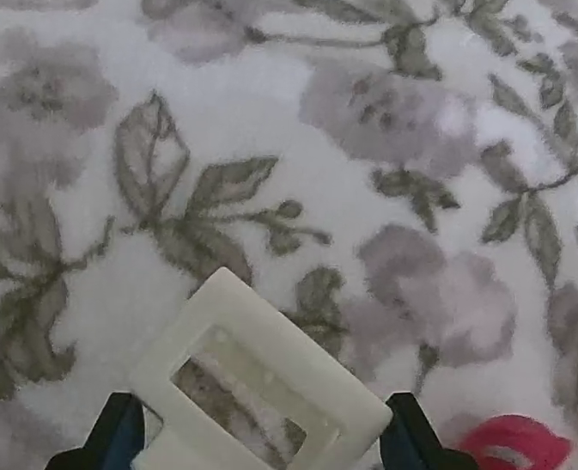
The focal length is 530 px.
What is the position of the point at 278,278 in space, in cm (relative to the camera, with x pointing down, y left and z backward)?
(1.4, 0.3, -16.4)

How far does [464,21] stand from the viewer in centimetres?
23.9

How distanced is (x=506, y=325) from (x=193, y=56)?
15.2cm

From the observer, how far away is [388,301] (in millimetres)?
172

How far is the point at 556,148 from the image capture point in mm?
222

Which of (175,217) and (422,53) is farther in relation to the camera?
(422,53)

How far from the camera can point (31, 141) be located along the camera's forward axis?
158 millimetres

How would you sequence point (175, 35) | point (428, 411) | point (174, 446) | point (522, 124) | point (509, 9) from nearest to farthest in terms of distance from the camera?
point (174, 446)
point (428, 411)
point (175, 35)
point (522, 124)
point (509, 9)

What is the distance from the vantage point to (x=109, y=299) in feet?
0.486

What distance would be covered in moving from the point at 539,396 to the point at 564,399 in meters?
0.014

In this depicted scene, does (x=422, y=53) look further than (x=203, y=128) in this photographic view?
Yes

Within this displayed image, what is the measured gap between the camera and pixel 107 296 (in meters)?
0.148

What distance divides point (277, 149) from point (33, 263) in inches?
3.50

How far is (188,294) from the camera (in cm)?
15.5

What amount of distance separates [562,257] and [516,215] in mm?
28

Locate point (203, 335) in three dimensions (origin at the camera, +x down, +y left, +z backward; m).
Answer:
(0.021, 0.018, -0.110)

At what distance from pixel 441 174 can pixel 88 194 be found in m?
0.128

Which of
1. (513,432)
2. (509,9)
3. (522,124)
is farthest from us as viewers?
(509,9)

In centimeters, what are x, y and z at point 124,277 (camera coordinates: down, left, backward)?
(1.2, 4.9, -15.2)

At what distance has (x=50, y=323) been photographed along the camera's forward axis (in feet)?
0.462

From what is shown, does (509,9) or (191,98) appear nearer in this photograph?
(191,98)

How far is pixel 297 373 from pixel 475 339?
94 millimetres

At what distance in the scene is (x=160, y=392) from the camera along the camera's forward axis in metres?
0.109
